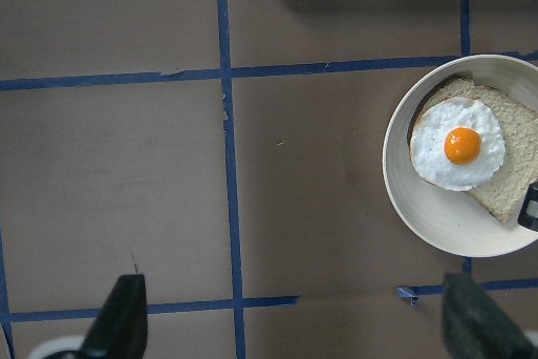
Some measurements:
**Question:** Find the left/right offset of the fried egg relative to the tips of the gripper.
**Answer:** 178 millimeters right.

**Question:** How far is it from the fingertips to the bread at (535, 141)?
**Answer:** Roughly 410 millimeters.

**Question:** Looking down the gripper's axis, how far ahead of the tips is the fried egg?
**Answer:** Roughly 299 millimeters.

